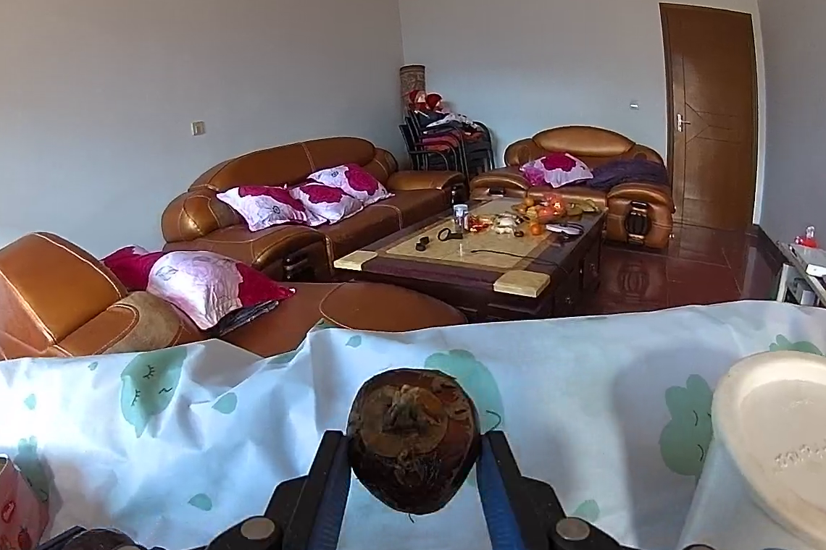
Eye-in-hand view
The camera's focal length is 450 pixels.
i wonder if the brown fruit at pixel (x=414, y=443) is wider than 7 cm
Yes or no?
No.

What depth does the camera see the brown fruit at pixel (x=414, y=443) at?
~0.113 m.

